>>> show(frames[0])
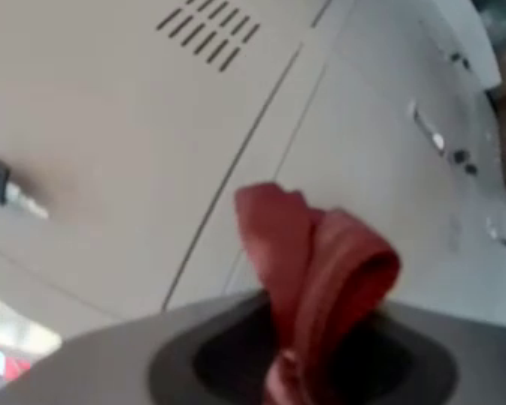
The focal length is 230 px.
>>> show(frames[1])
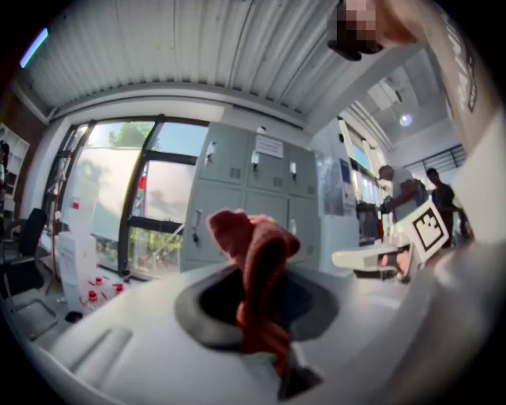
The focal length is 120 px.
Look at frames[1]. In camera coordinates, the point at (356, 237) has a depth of 89.3cm.
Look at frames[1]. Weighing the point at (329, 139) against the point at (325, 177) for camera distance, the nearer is the point at (325, 177).
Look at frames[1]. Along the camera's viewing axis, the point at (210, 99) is 124.3cm out.
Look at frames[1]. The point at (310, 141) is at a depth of 172.0cm.
